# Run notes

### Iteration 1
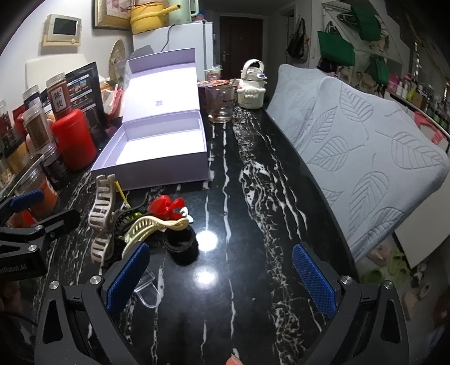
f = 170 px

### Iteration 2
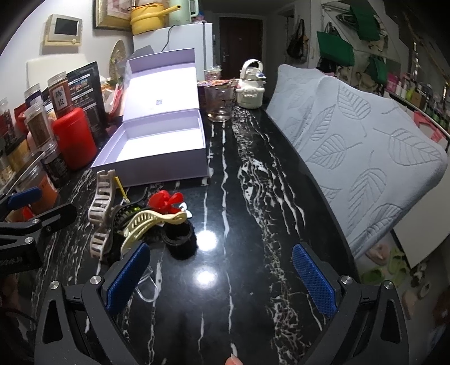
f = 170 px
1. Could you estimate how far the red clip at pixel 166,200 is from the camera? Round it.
22 cm
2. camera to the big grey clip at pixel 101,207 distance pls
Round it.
19 cm
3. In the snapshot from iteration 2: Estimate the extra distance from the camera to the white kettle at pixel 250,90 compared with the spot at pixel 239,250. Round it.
31 cm
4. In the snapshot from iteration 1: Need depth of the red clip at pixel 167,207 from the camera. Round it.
22 cm
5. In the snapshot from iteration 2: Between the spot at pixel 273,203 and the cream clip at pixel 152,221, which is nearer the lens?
the cream clip at pixel 152,221
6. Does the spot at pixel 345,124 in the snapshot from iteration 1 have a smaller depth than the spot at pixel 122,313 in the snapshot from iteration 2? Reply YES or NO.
NO
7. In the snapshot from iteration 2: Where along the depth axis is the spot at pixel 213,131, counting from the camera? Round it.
45 cm
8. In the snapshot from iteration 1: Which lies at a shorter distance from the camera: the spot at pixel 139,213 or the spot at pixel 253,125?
the spot at pixel 139,213
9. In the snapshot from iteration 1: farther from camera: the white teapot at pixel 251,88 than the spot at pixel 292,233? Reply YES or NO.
YES
